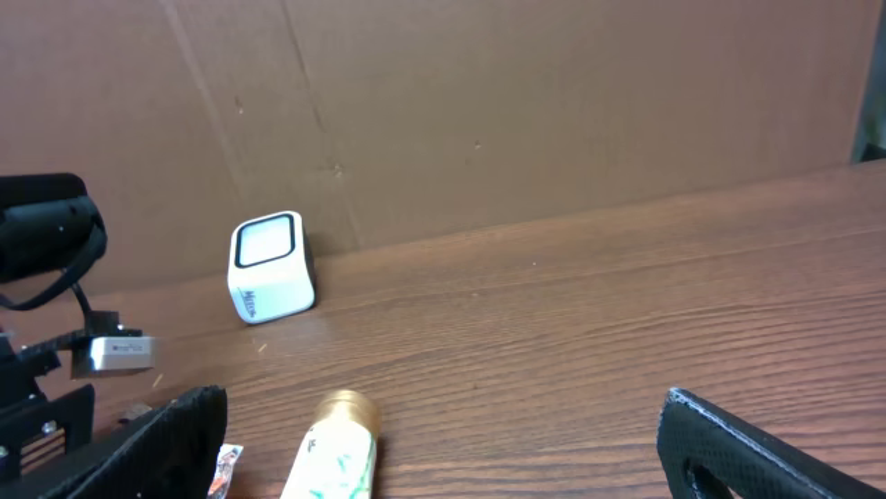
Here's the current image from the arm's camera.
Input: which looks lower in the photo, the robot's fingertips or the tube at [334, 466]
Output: The tube at [334, 466] is lower in the photo.
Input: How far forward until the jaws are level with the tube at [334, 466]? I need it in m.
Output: 0.116 meters from the fingertips.
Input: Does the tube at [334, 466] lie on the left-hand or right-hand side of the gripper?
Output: Looks like left.
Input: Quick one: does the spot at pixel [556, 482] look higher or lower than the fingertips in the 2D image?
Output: In the 2D image, the spot at pixel [556, 482] appears lower than the fingertips.
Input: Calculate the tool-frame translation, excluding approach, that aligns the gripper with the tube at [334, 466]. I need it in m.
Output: Shift 0.063 meters to the left and 0.158 meters down.
